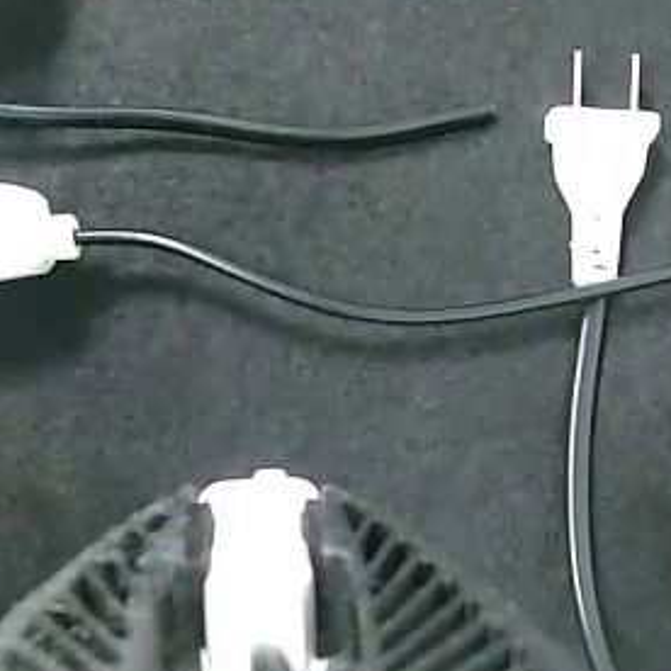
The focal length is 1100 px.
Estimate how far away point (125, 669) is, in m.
0.104
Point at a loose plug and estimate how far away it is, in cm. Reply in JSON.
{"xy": [599, 156], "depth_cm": 24.2}
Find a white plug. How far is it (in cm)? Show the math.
Pixel: (256, 616)
Endpoints: (202, 595), (314, 590)
Span in pixels = sqrt((314 - 202)^2 + (595 - 590)^2) = 112 px
True span ≈ 1.3 cm
Distance = focal length * true span / span in pixels = 1100 * 1.3 / 112 = 12.8 cm
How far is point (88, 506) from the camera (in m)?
0.233
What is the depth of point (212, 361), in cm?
24.0
